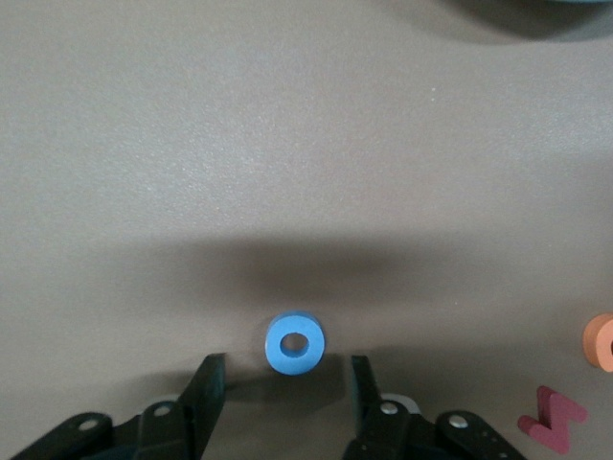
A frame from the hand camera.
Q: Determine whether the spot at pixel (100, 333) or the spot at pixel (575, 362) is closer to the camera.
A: The spot at pixel (100, 333)
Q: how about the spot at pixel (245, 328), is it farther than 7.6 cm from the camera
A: Yes
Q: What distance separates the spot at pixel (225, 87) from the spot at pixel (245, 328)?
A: 9.9 cm
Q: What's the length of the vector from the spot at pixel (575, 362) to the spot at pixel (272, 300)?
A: 14.7 cm
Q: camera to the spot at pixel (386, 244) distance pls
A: 16.0 cm
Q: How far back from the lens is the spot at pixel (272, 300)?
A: 15.6 cm
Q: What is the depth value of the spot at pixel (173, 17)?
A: 14.4 cm
